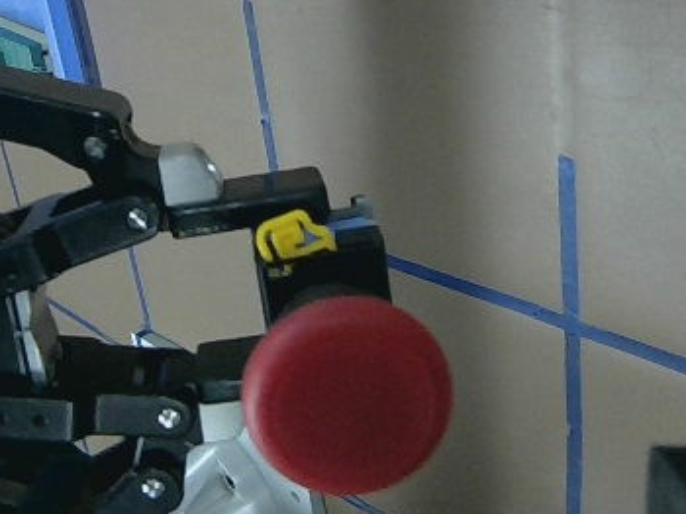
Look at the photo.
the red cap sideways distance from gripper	left: 0.3 centimetres
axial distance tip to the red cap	0.7 centimetres
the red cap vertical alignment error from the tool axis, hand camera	up: 1.5 centimetres
